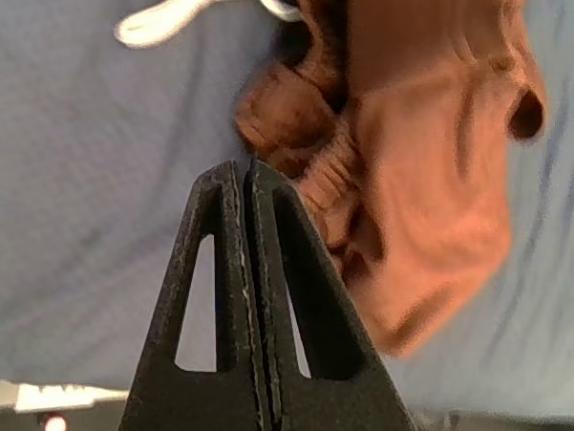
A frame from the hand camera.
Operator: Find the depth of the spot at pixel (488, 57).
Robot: 318mm
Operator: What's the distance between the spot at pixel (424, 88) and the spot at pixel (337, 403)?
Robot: 273mm
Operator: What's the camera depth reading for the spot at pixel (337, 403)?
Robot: 82mm
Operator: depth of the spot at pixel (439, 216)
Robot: 371mm
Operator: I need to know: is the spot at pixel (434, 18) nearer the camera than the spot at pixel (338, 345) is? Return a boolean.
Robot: False
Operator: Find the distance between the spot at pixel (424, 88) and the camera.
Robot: 333mm
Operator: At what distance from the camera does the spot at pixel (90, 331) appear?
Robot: 350mm
